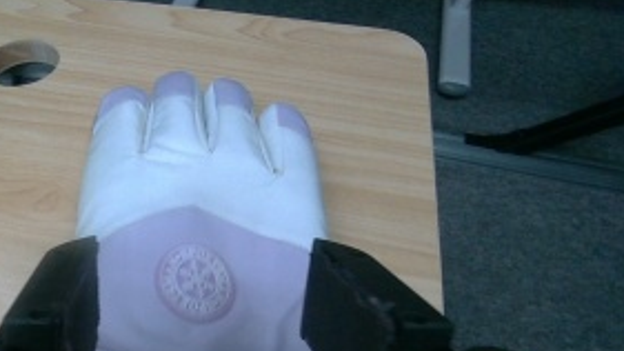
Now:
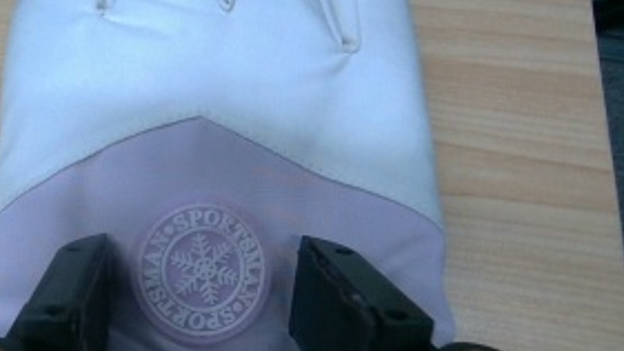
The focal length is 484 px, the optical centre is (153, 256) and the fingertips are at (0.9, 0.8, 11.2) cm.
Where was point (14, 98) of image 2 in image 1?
[90, 198]
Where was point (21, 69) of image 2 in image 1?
[94, 183]
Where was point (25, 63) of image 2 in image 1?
[97, 179]
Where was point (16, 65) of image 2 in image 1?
[91, 180]
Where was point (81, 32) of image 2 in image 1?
[129, 164]
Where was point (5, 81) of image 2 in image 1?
[83, 188]
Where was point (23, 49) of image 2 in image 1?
[96, 173]
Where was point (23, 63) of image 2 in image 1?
[96, 179]
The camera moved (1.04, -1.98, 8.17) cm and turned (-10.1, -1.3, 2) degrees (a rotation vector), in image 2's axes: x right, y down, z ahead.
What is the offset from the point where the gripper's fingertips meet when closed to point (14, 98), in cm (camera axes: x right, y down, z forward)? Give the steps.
Same point in image 1: (90, 198)
Lens distortion: small
With the camera's turn undone = (90, 198) rotated by (10.1, 1.3, -2) degrees = (95, 111)
Shift in x = 95 - 14 = 81 px
Pixels from centre = 95 - 153 = -58 px
Depth = (focal length * move right - pixels from centre * move ahead) / shift = (484 * 1.04 - (-58) * 8.17) / 81 = (503.36 - (-473.86)) / 81 = 977.22 / 81 = 12.1 cm
Right of the camera = (x - centre x) * depth / focal length = (14 - 153) * 12.1 / 484 = -3.5 cm
Down from the camera = (y - centre y) * depth / focal length = (98 - 256) * 12.1 / 484 = -3.9 cm
Offset = (right, down, depth) - fingertips = (-3.5, -3.9, 12.1) - (0.9, 0.8, 11.2) = (-4.4, -4.7, 0.9) cm
Between the fingers? no
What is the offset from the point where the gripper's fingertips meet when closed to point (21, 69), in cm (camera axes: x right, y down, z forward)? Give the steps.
Same point in image 1: (94, 183)
Lens distortion: small
With the camera's turn undone = (94, 183) rotated by (10.1, 1.3, -2) degrees = (99, 95)
Shift in x = 99 - 21 = 78 px
Pixels from centre = 99 - 153 = -54 px
Depth = (focal length * move right - pixels from centre * move ahead) / shift = (484 * 1.04 - (-54) * 8.17) / 78 = (503.36 - (-441.18)) / 78 = 944.54 / 78 = 12.1 cm
Right of the camera = (x - centre x) * depth / focal length = (21 - 153) * 12.1 / 484 = -3.3 cm
Down from the camera = (y - centre y) * depth / focal length = (69 - 256) * 12.1 / 484 = -4.7 cm
Offset = (right, down, depth) - fingertips = (-3.3, -4.7, 12.1) - (0.9, 0.8, 11.2) = (-4.2, -5.5, 0.9) cm
Between the fingers? no
